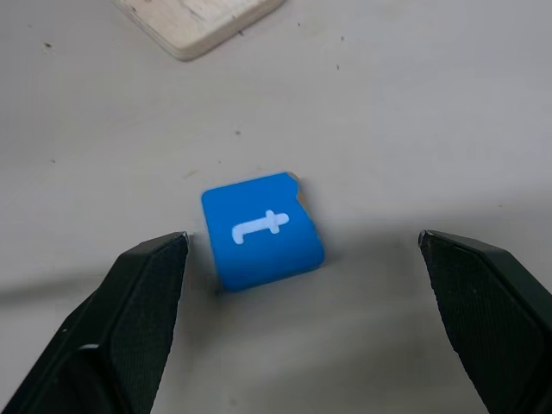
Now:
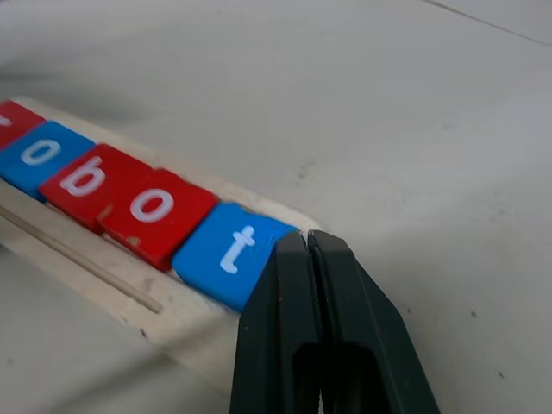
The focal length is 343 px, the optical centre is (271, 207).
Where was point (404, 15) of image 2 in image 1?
out of view
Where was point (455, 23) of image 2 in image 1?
out of view
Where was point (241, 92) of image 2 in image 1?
out of view
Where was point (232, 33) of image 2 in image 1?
out of view
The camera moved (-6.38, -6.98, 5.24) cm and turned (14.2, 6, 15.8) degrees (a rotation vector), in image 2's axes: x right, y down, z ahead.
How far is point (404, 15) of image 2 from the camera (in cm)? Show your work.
In image 1: out of view, so can't triangulate
Depth ~ 22.1 cm
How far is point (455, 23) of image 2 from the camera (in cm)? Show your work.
In image 1: out of view, so can't triangulate
Depth ~ 21.1 cm
